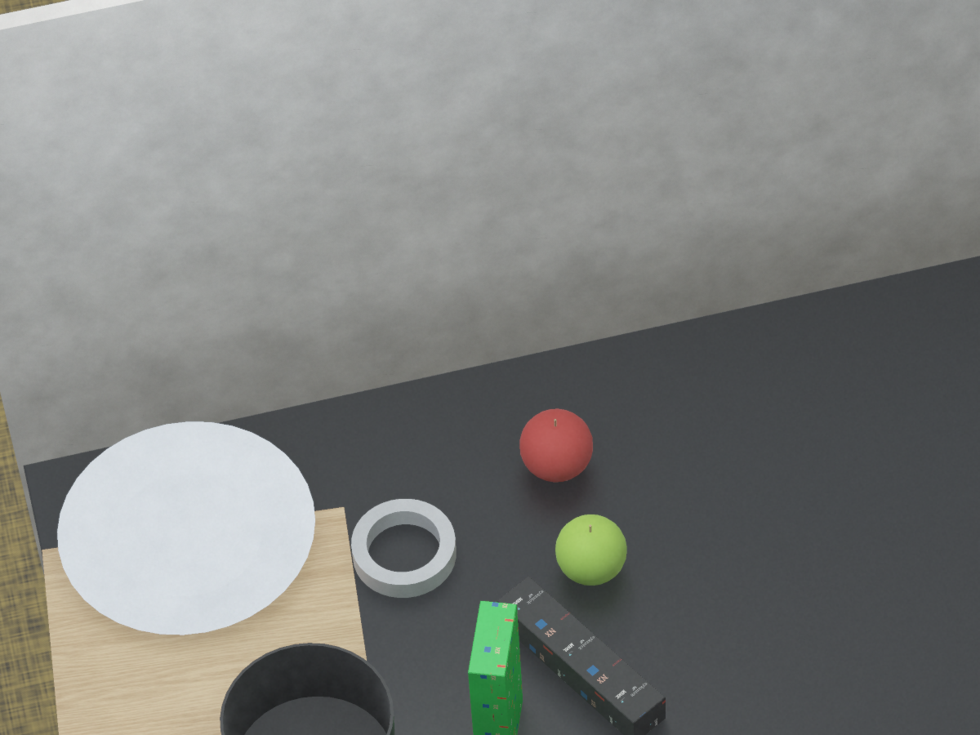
**Question:** Along the viewing direction, how far away is the box @ (x=496, y=671)?
**Answer:** Around 3.72 m.

**Question:** what is distance between the plate @ (x=186, y=527) and the surface at (x=632, y=162)
**Answer:** Roughly 0.66 m.

**Question:** How far from the camera would you say the surface at (x=297, y=661) is?
**Answer:** Estimated at 3.86 m.

**Question:** Tell me the distance from the camera to the plate @ (x=186, y=527).
**Answer:** Somewhere near 4.04 m.

**Question:** What's the depth to the surface at (x=228, y=692)?
**Answer:** Its depth is about 3.81 m.

